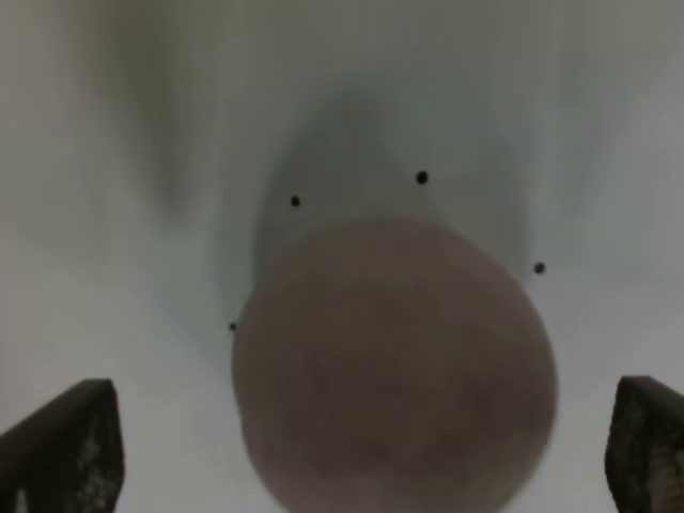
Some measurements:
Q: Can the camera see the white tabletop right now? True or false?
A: True
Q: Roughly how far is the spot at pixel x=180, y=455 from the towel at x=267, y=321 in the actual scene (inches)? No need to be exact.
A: Not in frame
